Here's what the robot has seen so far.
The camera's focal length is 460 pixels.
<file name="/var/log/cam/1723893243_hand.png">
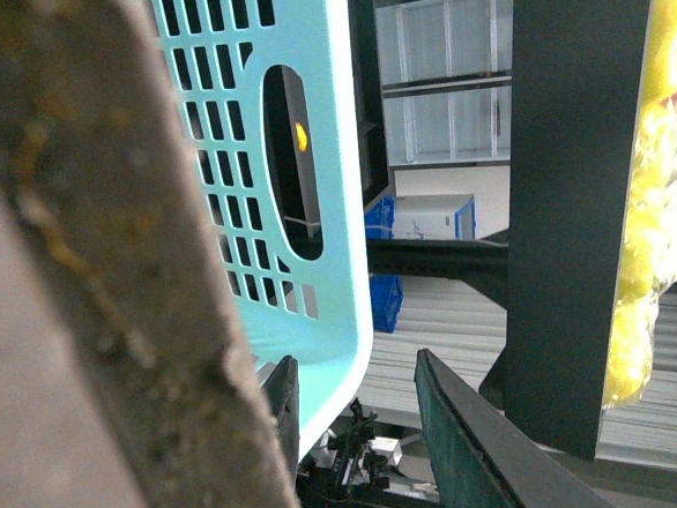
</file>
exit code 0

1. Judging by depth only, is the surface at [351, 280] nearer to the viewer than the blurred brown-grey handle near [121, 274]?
nope
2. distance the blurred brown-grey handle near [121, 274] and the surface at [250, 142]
19.6 cm
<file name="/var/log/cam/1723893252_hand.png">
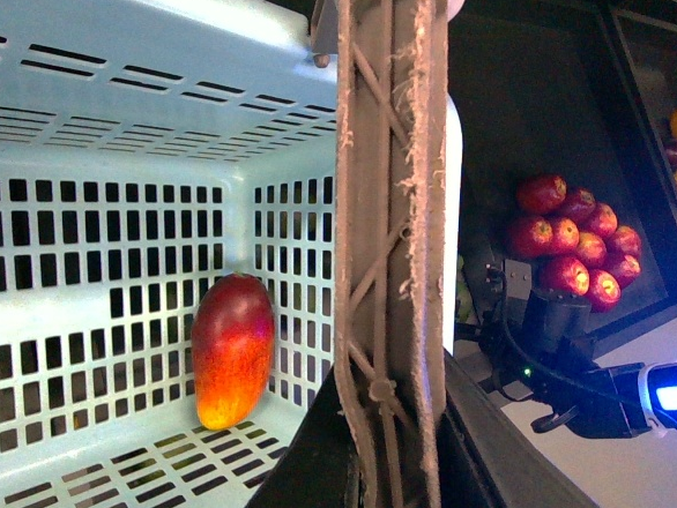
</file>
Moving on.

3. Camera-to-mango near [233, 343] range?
32.9 cm
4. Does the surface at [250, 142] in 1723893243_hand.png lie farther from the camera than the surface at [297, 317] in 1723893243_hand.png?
nope
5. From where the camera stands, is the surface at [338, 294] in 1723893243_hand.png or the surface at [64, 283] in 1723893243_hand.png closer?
the surface at [64, 283] in 1723893243_hand.png
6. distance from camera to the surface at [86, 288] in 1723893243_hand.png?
4.2 cm
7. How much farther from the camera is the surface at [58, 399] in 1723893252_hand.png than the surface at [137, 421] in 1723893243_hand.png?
26.2 cm
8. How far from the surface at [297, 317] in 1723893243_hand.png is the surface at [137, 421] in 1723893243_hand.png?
22.2 cm
